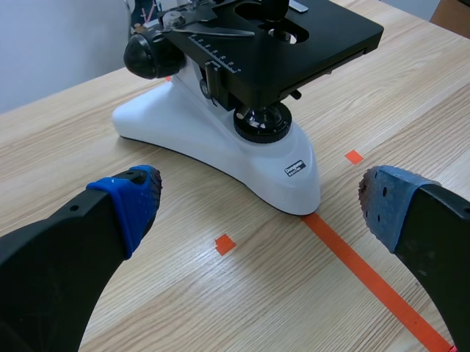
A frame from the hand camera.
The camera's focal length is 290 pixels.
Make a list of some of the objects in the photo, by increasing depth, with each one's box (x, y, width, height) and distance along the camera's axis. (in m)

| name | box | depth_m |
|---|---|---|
| orange tape strip | [303, 213, 149, 139] | 0.268 |
| orange tape square | [215, 235, 21, 20] | 0.322 |
| orange tape square | [345, 150, 19, 15] | 0.395 |

